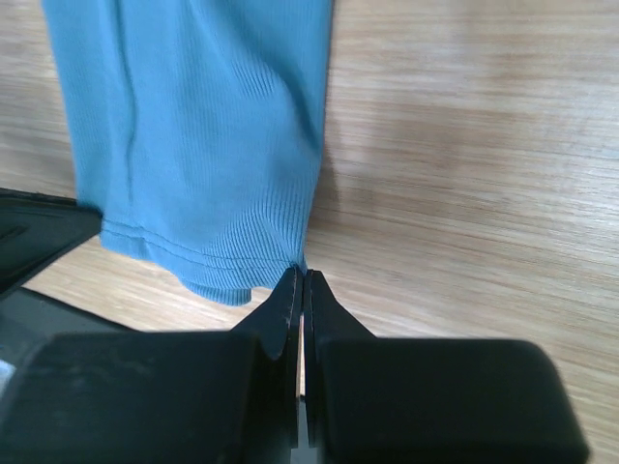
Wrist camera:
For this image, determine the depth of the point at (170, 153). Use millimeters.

Close to 173 millimeters.

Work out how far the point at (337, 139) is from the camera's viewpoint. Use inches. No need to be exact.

The depth is 6 inches.

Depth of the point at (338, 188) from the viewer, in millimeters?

I'd estimate 155 millimeters.

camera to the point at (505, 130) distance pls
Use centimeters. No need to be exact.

It's about 12 centimeters away.

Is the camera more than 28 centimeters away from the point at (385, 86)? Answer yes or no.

No.

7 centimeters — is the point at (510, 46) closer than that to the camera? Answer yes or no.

No.

